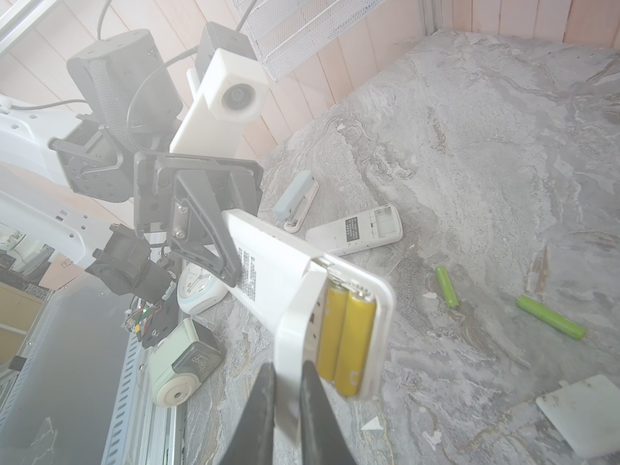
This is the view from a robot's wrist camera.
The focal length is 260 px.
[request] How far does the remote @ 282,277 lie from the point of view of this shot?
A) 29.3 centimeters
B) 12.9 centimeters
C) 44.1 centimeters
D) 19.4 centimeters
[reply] B
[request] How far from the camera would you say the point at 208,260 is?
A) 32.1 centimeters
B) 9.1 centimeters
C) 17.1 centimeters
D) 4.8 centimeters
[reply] C
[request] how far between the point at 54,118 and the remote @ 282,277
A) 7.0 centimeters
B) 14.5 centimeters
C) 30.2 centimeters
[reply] C
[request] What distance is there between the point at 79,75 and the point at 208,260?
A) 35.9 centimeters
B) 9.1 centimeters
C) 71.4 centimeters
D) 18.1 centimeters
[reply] D
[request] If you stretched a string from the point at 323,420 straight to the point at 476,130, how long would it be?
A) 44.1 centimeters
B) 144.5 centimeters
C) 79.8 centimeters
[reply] A
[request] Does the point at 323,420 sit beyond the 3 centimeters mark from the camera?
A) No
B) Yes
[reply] B
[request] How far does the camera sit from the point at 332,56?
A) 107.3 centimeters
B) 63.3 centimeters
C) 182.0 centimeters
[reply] B
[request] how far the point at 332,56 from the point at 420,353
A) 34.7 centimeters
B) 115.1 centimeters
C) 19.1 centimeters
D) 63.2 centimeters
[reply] D
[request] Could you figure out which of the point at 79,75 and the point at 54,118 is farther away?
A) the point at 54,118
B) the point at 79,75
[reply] A
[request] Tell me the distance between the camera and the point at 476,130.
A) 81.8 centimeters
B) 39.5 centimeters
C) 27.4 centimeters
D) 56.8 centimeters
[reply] B
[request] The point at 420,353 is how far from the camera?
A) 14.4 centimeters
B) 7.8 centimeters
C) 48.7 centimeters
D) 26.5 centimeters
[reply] D
